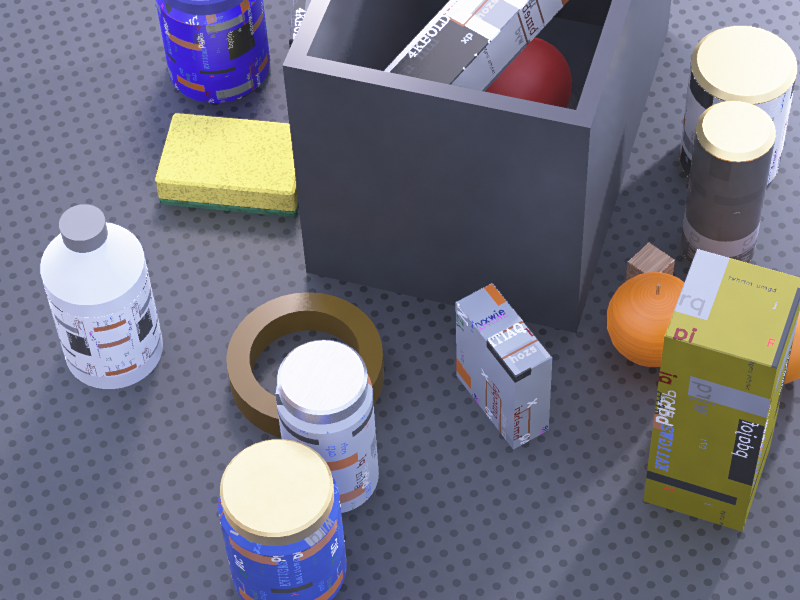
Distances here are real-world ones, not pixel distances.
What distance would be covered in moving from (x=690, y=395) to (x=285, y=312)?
32.0 cm

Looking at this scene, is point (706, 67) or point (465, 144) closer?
point (465, 144)

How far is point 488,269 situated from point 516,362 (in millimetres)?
111

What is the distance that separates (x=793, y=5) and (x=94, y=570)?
71.0cm

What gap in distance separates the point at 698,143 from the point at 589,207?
0.09 metres

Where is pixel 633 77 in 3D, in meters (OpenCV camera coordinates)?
(0.164, -0.156, 1.434)

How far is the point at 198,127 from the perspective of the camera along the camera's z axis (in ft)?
4.99

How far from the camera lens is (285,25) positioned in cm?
161.9

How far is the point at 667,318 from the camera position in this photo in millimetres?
1373

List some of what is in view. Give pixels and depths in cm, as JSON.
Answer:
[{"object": "jar", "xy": [282, 523], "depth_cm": 123.0}, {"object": "box", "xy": [720, 388], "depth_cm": 122.0}]

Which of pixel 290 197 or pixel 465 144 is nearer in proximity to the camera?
pixel 465 144

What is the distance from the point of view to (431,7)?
5.318ft

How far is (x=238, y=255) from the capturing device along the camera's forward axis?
4.875 feet

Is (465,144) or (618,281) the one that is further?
(618,281)

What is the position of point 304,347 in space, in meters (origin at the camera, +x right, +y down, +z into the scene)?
(-0.060, 0.030, 1.284)

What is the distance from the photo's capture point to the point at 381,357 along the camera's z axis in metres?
1.40

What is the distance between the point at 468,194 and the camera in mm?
1347

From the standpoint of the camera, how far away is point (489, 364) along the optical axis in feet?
4.41
